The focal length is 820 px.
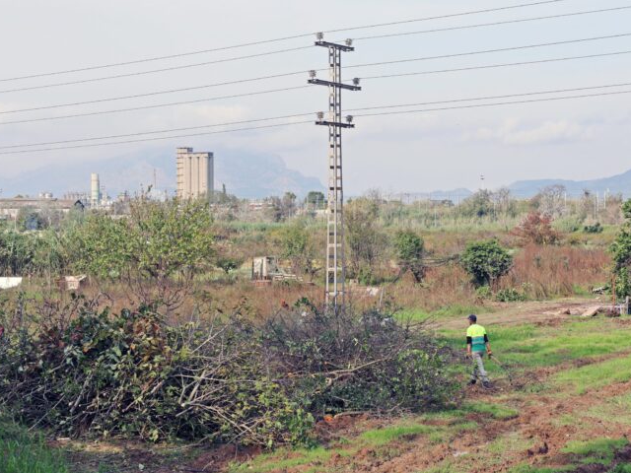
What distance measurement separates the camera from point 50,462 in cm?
1001

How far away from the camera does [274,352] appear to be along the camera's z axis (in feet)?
47.2

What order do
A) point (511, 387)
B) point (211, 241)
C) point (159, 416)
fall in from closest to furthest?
point (159, 416)
point (511, 387)
point (211, 241)

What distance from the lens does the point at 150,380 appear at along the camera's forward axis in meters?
12.2

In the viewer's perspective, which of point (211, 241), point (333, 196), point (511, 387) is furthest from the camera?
point (211, 241)

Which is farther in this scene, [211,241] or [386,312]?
[211,241]

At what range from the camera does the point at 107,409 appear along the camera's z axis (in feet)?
40.0

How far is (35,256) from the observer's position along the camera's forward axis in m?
37.1

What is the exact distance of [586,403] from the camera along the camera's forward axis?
14.9m

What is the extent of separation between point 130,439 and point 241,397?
1826 millimetres

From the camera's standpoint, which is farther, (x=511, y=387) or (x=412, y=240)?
(x=412, y=240)

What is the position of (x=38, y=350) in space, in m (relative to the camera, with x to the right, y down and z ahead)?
(-4.38, 1.80, 12.88)

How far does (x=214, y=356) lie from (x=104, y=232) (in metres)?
20.7

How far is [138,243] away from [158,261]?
104 centimetres

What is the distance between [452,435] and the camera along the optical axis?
12.6 metres

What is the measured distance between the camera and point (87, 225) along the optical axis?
35.1m

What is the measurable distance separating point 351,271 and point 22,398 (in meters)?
27.8

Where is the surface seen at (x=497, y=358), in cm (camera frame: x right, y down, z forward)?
(437, 293, 1992)

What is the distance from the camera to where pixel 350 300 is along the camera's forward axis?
73.8 feet

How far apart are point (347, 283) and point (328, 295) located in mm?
12449

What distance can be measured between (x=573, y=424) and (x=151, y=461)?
6.67 metres

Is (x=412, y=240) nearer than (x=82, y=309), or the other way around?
(x=82, y=309)

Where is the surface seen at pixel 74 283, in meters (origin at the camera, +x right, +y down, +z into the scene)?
(-9.51, 1.85, 32.18)
